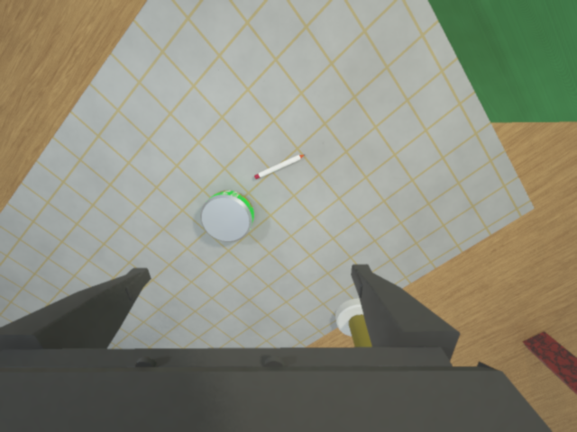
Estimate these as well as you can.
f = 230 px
Operator: depth from camera for the can at column 227, row 216
Robot: Maybe 36.5cm.
Operator: From where this photo was taken, how far away is the pen at column 279, row 166?
Robot: I'd estimate 36.2cm.
Operator: What depth would a depth sensor at the camera report for the spot at column 491, row 135?
Robot: It's roughly 34.9cm from the lens.
Operator: What's the length of the vector from the pen at column 279, row 166 to the spot at column 479, row 34?
Robot: Close to 59.3cm.
